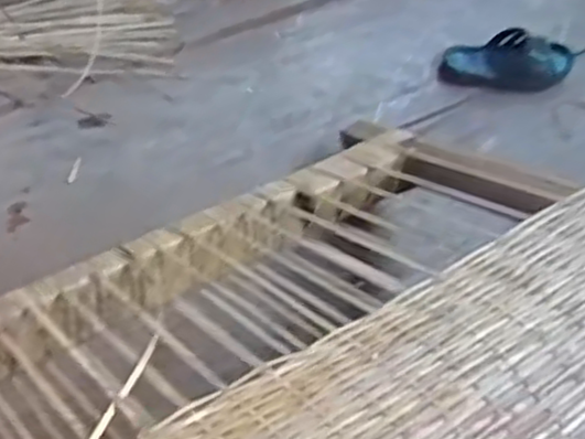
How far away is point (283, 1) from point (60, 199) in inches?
25.75

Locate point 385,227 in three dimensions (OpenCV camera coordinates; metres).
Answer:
(0.120, 0.011, 1.063)

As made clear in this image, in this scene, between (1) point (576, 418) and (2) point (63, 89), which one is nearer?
(1) point (576, 418)

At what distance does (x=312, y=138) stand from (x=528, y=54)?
0.500 m

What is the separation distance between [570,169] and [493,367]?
966 mm

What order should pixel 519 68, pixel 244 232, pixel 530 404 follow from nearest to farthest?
pixel 530 404 → pixel 244 232 → pixel 519 68

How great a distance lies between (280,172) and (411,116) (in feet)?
0.869

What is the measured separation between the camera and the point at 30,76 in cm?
132.8

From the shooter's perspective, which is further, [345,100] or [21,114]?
[345,100]

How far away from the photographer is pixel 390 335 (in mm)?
782

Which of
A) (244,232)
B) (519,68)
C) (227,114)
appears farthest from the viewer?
(519,68)

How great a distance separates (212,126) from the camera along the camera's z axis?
135.5cm

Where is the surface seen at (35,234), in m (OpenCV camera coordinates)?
(-0.379, 0.022, 1.184)

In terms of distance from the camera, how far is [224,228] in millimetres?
1042

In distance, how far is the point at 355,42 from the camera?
1.552 meters

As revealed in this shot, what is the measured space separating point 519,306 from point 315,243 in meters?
0.287

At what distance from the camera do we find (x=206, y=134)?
1.342m

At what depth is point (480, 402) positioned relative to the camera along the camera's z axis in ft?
2.367

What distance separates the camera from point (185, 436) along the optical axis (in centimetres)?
68.8

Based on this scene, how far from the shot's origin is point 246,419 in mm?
701

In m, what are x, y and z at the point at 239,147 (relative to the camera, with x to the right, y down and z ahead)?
(-0.087, -0.119, 1.333)

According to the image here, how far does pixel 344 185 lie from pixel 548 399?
0.462 metres

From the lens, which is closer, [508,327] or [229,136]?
[508,327]
